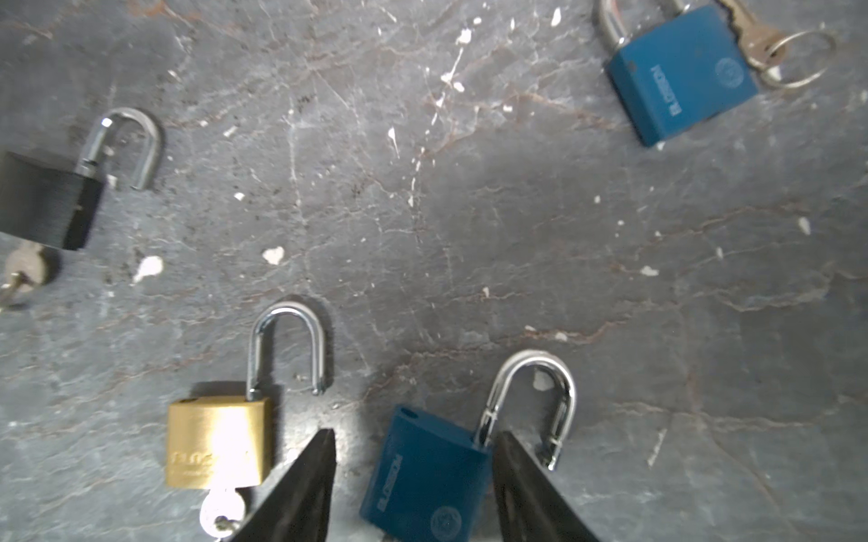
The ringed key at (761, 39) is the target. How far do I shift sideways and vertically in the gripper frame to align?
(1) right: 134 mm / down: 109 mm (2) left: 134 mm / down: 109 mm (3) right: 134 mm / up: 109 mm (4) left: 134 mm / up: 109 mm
(3)
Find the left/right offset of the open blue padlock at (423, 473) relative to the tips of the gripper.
right: 4 mm
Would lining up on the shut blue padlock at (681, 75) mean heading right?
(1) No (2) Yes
(2)
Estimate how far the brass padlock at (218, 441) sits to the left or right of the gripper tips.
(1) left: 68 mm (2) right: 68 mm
(1)
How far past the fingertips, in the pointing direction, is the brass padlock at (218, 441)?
10 mm
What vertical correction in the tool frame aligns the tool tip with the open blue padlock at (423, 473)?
down: 13 mm
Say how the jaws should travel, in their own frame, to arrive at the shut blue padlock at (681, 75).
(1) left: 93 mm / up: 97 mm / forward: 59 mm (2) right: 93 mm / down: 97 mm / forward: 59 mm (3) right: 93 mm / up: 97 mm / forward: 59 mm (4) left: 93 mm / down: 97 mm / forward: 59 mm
(3)
